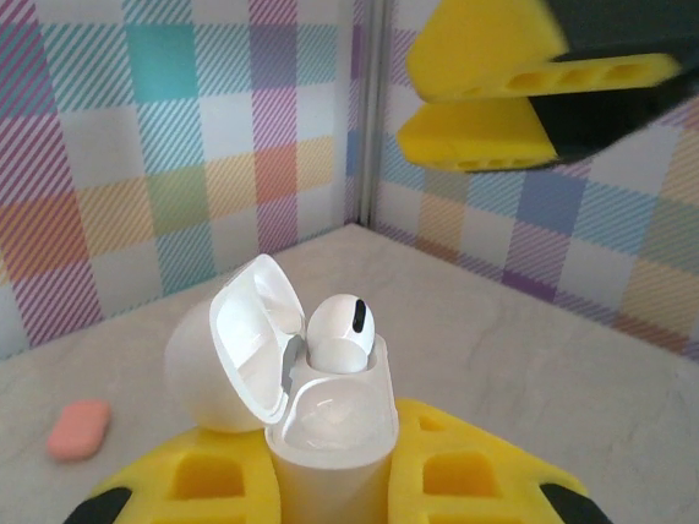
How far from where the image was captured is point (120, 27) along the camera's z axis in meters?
0.519

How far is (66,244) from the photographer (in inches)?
21.68

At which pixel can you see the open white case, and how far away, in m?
(331, 427), 0.076 m

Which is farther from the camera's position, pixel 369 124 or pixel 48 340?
pixel 369 124

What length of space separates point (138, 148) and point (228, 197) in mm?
159

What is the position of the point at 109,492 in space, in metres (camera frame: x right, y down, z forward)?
(-0.031, 0.030, 0.061)

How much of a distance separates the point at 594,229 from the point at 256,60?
1.766ft

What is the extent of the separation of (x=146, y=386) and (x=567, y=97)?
47.1 cm

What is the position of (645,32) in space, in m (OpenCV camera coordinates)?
(0.064, -0.050, 0.104)

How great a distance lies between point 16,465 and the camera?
40.4cm

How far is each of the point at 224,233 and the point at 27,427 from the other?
1.211 ft

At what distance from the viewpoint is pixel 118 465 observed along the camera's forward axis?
1.339ft

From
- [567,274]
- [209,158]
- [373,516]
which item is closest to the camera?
[373,516]

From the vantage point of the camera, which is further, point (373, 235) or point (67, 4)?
point (373, 235)

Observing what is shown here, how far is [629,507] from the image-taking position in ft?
1.343

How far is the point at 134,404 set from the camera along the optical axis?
0.474m

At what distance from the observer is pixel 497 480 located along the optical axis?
63 millimetres

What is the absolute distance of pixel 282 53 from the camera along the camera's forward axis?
2.288 ft
